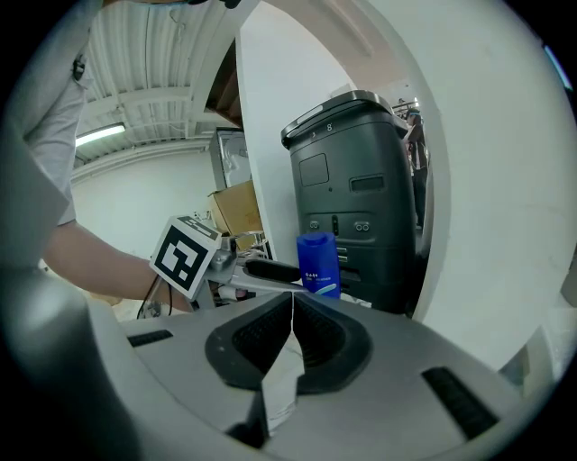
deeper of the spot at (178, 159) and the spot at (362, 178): the spot at (178, 159)
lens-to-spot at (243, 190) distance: 33.4 inches
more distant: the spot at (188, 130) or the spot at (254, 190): the spot at (188, 130)
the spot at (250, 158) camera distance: 31.2 inches
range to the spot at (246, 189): 33.8 inches
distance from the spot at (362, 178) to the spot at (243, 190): 27.7 inches
